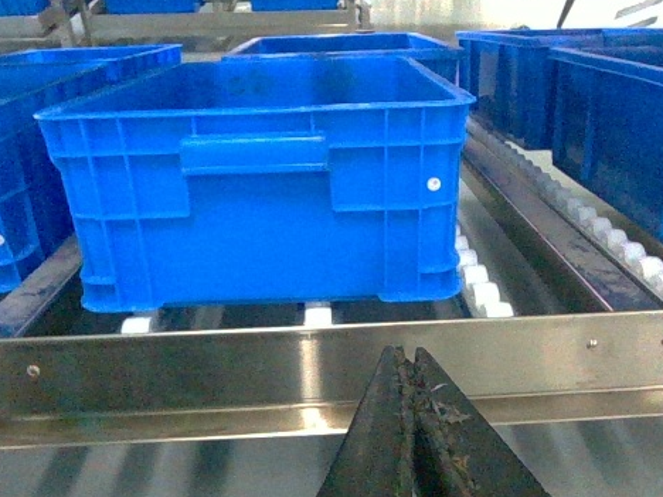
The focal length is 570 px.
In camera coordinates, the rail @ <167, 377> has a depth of 17 in.
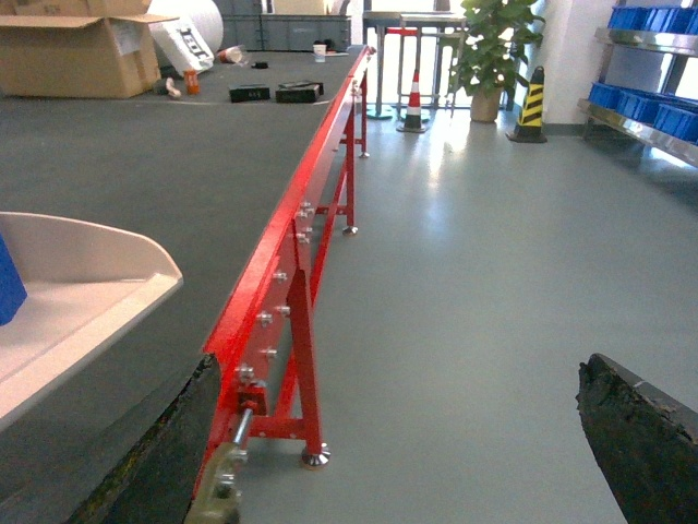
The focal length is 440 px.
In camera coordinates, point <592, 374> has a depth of 4 in.
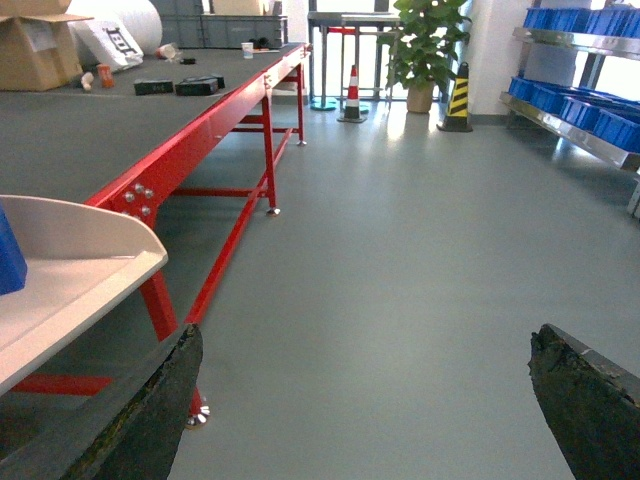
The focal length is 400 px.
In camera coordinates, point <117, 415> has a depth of 3 in.
